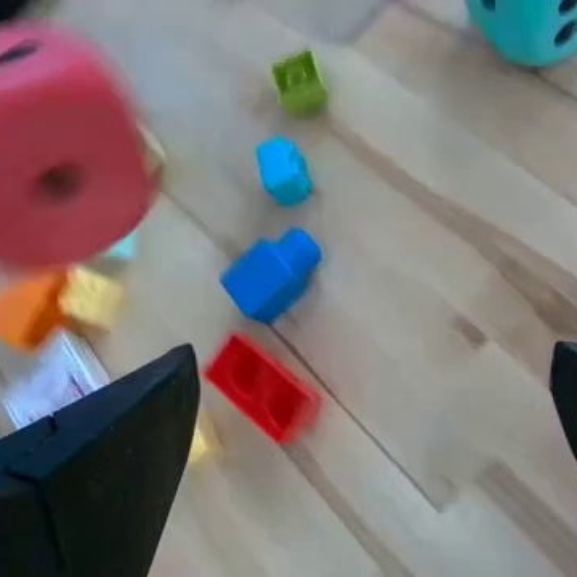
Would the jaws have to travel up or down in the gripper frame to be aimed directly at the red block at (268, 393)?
It's down.

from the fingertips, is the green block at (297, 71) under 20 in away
yes

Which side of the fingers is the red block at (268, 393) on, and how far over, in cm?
It's 4.9 cm left.

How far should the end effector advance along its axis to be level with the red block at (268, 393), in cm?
The red block at (268, 393) is 15.1 cm ahead.

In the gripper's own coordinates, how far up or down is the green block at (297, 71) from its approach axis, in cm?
Move 6.8 cm up.

